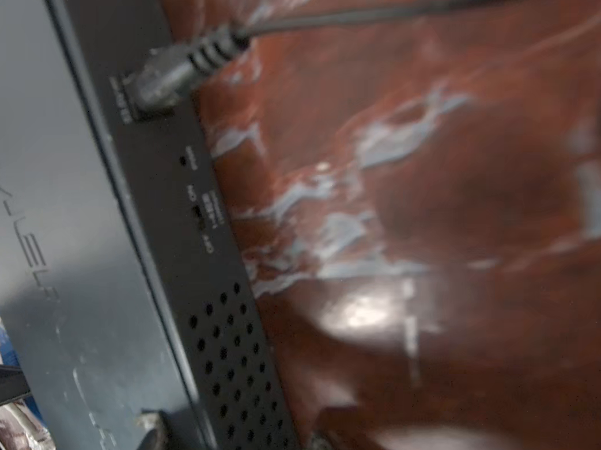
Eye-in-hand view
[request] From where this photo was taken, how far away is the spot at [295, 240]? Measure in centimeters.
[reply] 8.3 centimeters
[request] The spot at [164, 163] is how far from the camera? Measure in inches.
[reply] 3.0 inches
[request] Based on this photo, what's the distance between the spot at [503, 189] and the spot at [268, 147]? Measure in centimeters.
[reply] 4.1 centimeters
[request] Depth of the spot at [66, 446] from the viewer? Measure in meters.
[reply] 0.127 meters
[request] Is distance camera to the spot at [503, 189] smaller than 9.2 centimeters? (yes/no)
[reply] yes
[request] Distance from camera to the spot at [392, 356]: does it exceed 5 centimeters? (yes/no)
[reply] yes
